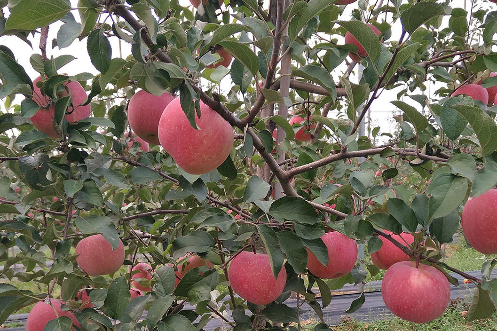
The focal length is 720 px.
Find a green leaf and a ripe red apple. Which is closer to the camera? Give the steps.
Green leaf: at (38, 13), depth ≈ 75.2 cm
Ripe red apple: at (194, 140), depth ≈ 84.6 cm
Comparison: 75.2 < 84.6
Answer: green leaf
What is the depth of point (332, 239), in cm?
107.1
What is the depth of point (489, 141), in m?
0.793
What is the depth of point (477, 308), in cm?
99.3
